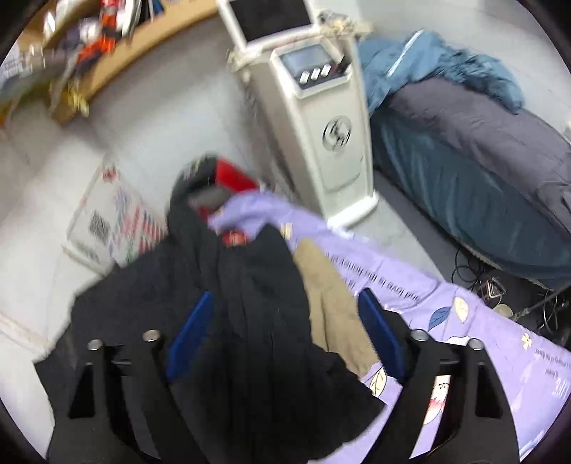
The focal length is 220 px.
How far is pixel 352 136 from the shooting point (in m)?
0.853

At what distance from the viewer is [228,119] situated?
115.6cm

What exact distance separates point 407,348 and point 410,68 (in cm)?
124.5

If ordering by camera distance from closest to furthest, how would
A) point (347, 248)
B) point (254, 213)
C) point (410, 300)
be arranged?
point (410, 300) → point (347, 248) → point (254, 213)

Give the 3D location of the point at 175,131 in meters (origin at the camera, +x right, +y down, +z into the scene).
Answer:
(-0.642, -0.606, 1.078)

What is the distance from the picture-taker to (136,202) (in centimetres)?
114.0

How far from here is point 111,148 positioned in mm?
954

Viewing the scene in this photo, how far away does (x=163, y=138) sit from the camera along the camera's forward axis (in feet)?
3.541

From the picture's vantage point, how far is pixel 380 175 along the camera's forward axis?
136.3 cm

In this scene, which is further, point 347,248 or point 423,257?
point 423,257

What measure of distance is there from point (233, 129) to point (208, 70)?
1.355 ft

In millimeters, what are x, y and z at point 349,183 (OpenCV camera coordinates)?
(332, -260, 1074)

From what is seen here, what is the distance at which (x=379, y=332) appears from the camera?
0.083m

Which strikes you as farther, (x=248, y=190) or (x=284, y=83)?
(x=248, y=190)

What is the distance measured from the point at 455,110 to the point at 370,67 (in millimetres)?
480

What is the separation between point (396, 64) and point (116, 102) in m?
1.489

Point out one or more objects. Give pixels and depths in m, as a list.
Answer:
- tan garment (331, 310): 0.285 m
- screen (307, 58): 0.586 m
- purple floral sheet (464, 314): 0.286 m

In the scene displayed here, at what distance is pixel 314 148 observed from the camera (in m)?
0.828
